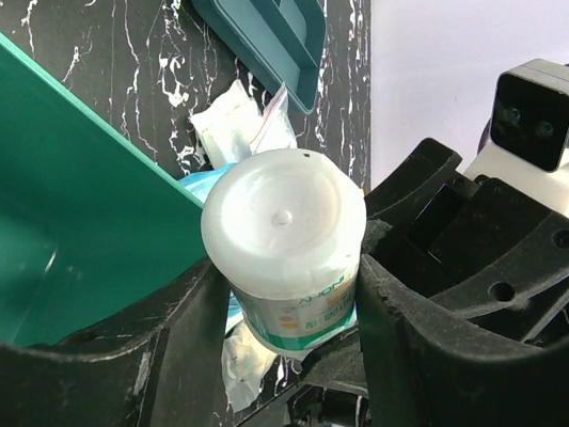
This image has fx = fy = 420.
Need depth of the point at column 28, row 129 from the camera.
About 16.2 centimeters.

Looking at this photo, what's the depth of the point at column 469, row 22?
About 77.1 centimeters.

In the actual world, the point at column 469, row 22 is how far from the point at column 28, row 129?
About 82.4 centimeters.

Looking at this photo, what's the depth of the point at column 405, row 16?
About 83.0 centimeters.

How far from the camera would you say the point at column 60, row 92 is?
About 13.5 centimeters.

